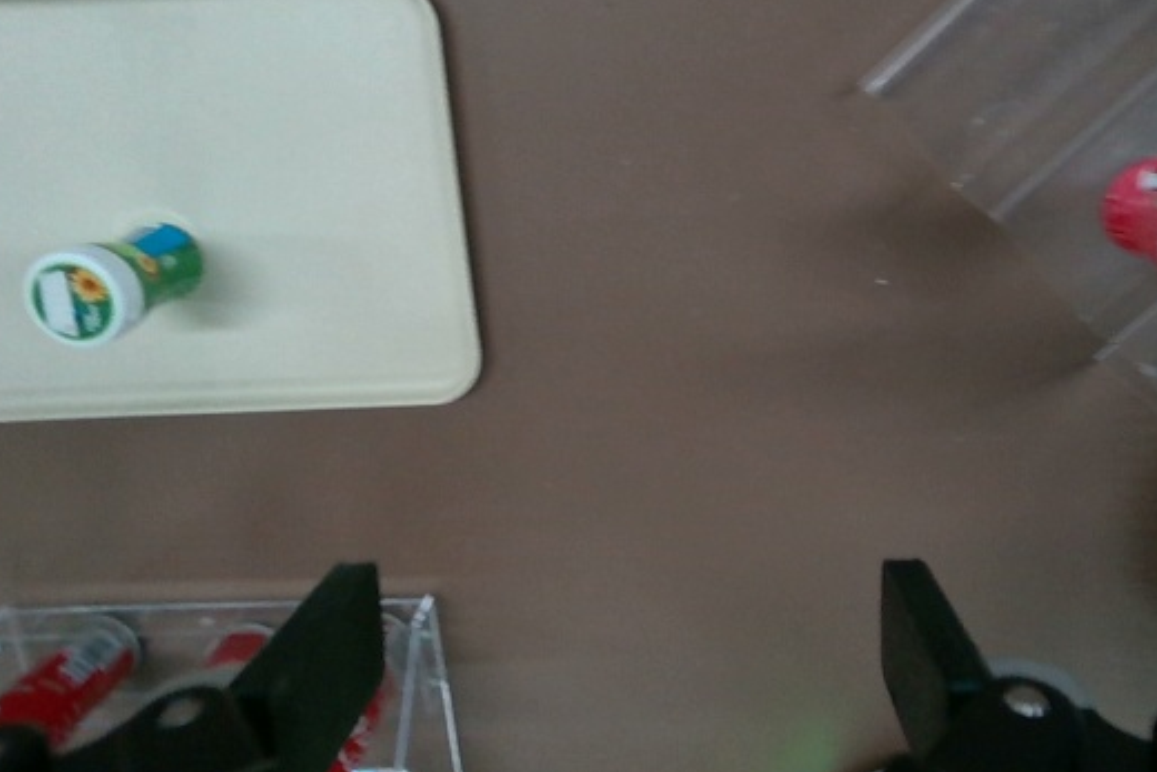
Q1. Which thirds line would the green gum have to cross the centre of the frame to reach: left or right?
A1. right

Q2. Which side of the frame, left or right, is free of the green gum?
A2. right

Q3. After turning this image 90 degrees to the left, is the tray at pixel (303, 139) in the bottom or top half?
A3. bottom

